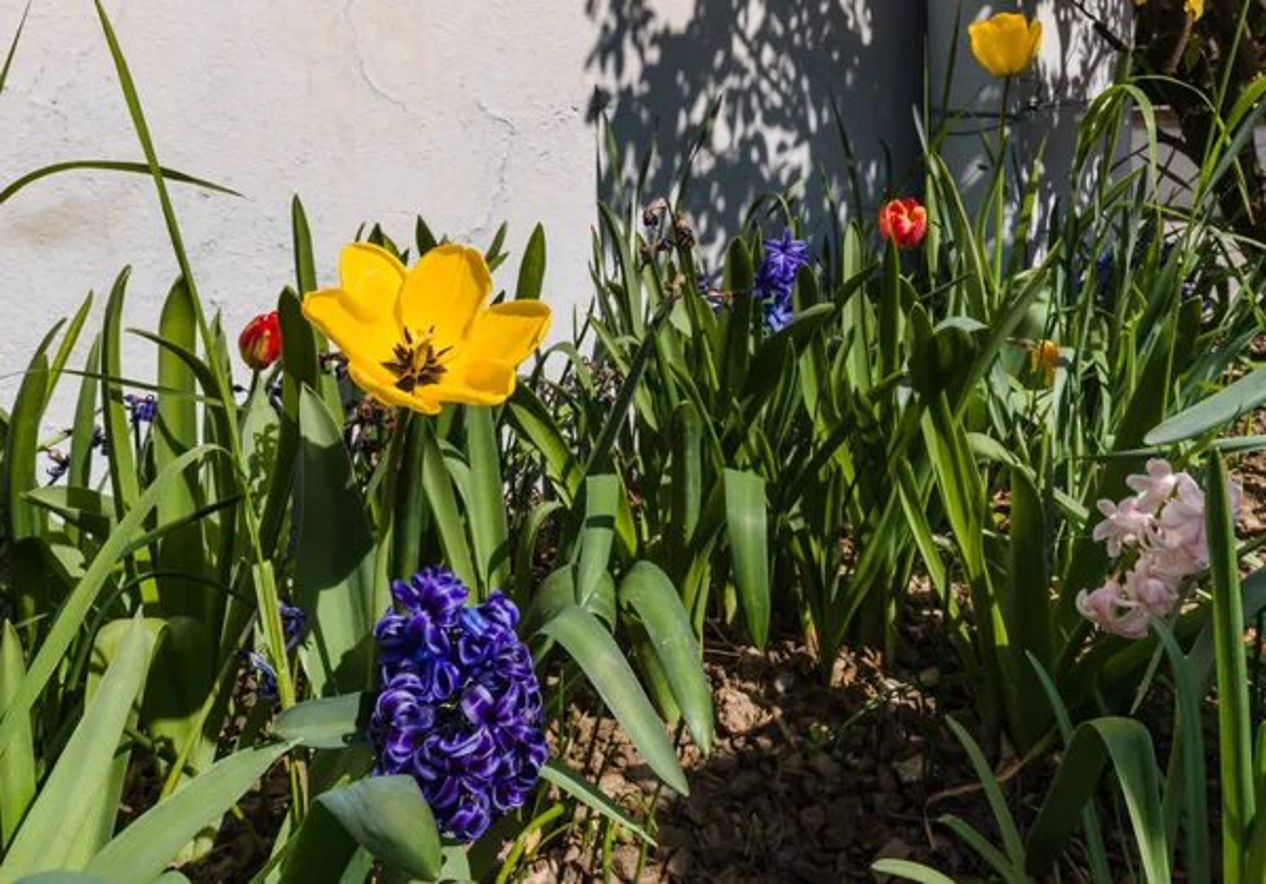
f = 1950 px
distance camera the long green leaf blade at pixel (617, 688)
A. 949 millimeters B. 2010 millimeters
Answer:
A
Can you tell if the flower stem at pixel (389, 507) is more than 600 millimeters away from the camera?
A. Yes B. No
Answer:
A
Could you estimate how much farther the green leaf at pixel (167, 450) is from the camera than the purple hyacinth floret at pixel (456, 703)?
A. 57 millimeters B. 96 millimeters C. 161 millimeters D. 272 millimeters
Answer:
D
i need the depth for point (992, 47)
A. 1025 millimeters B. 1558 millimeters
Answer:
B
farther from camera: point (336, 617) or point (446, 55)?
A. point (336, 617) B. point (446, 55)
Answer:
B
Please report the distance between the lens and point (771, 287).
A. 1389 millimeters B. 687 millimeters C. 977 millimeters
Answer:
A
